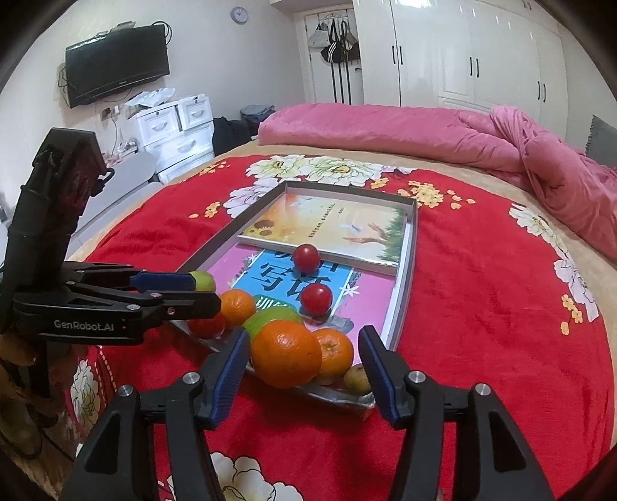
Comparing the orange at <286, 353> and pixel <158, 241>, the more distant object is pixel <158, 241>.
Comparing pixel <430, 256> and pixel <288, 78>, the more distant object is pixel <288, 78>.
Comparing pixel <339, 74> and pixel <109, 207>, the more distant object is pixel <339, 74>.
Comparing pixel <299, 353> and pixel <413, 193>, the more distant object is pixel <413, 193>.
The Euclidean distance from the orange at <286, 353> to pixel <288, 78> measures 337 centimetres.
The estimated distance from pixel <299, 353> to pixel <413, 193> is 36 centimetres.
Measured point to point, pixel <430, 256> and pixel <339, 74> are 339 centimetres apart.
